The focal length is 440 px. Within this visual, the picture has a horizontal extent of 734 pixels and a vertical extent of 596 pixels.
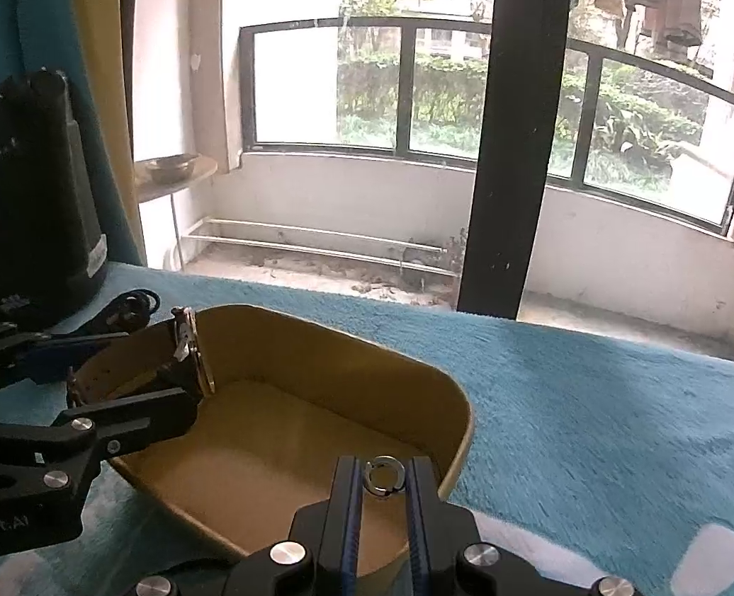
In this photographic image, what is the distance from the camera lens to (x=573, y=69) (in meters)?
1.383

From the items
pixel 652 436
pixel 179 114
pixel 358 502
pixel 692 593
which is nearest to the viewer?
pixel 358 502

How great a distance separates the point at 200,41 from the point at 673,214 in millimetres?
2142

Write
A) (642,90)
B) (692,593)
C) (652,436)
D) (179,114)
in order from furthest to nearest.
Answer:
(179,114)
(642,90)
(652,436)
(692,593)

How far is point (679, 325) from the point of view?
1.601 meters

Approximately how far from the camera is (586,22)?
49.55 inches

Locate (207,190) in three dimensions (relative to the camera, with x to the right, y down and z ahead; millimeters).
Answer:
(-780, -551, 2017)

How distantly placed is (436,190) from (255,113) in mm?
914

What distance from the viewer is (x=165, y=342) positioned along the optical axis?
192 millimetres

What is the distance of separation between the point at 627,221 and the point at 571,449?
1633 mm

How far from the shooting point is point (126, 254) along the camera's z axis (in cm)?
43.5

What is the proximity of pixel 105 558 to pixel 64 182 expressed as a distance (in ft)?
0.797

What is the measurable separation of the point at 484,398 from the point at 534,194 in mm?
217

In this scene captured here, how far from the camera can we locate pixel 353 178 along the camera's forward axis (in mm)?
1809

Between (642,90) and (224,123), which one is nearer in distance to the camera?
(642,90)

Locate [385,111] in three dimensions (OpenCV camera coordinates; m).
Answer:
(0.069, -0.792, 1.724)

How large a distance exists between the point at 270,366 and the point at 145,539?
0.116 meters

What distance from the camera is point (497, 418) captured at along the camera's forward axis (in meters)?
0.232

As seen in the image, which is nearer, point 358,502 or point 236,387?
point 358,502

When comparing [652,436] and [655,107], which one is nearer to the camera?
[652,436]

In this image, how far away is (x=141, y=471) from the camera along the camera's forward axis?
187 mm

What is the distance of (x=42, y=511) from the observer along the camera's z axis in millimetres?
78

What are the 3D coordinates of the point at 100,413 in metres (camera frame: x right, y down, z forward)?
(-0.088, 0.035, 0.120)
